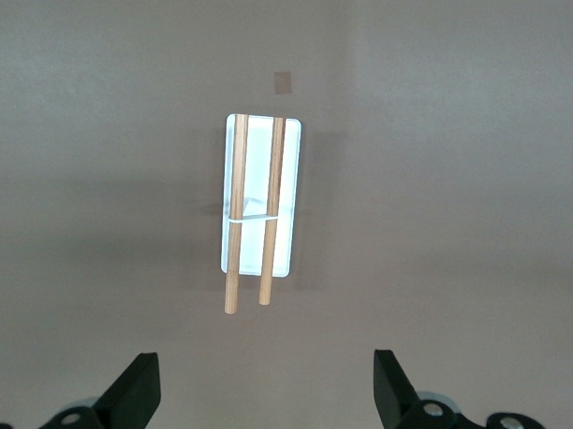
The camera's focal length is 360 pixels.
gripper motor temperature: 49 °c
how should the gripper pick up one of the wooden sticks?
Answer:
close the jaws gently across its narrow sides and lift it slowly so the other things don't shift.
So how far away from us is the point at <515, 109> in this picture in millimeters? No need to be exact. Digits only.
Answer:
518
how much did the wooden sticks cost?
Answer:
can't tell from the photo
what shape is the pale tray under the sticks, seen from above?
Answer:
rectangular
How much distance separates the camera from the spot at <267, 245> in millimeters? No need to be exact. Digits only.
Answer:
458
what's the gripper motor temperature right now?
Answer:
49 °c
